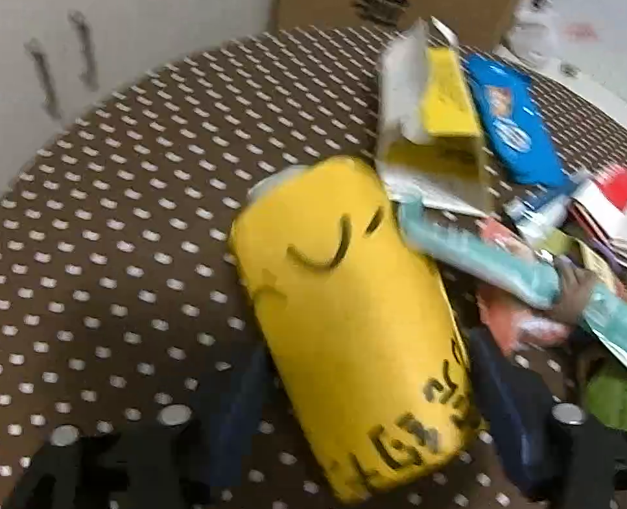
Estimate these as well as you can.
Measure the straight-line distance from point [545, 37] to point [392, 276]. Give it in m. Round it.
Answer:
1.19
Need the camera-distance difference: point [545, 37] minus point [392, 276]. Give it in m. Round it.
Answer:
0.78
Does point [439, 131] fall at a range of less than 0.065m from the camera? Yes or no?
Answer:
no
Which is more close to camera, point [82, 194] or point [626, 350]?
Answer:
point [626, 350]
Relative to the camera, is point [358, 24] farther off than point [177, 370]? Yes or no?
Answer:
yes
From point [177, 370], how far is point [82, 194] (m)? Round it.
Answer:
0.09
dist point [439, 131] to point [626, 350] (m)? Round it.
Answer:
0.11
